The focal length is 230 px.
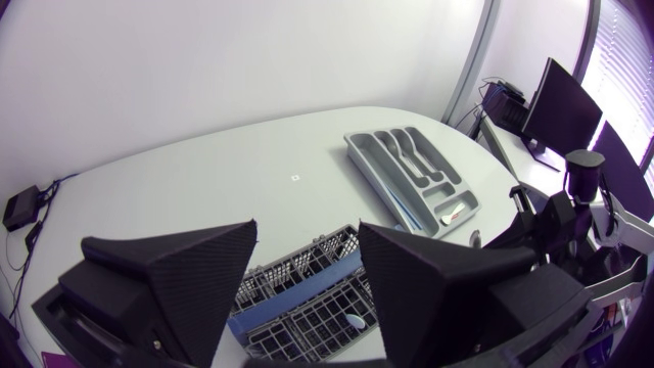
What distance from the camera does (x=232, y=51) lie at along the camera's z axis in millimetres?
534

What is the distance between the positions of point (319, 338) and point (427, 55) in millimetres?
1114

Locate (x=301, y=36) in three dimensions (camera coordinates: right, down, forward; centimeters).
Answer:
(-4.5, -37.9, 59.8)

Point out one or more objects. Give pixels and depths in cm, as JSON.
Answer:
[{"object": "basket", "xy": [308, 297], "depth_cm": 17.0}, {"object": "organizer", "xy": [360, 153], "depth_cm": 57.5}]

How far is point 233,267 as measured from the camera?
0.266 feet

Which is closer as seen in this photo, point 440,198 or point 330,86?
point 440,198

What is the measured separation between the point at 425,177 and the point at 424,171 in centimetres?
7.7

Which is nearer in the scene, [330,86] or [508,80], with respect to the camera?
[330,86]

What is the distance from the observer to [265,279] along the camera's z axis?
266mm

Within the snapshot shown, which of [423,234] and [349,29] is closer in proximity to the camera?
[423,234]

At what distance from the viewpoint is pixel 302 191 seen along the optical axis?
21.15 inches

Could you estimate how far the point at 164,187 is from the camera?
479mm

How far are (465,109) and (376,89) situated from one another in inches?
31.26

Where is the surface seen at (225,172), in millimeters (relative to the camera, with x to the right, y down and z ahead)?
(-230, 14, 548)

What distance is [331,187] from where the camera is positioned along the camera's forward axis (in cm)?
55.7

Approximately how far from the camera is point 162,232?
1.301 feet

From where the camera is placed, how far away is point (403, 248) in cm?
6.3

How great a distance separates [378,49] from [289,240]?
717 mm
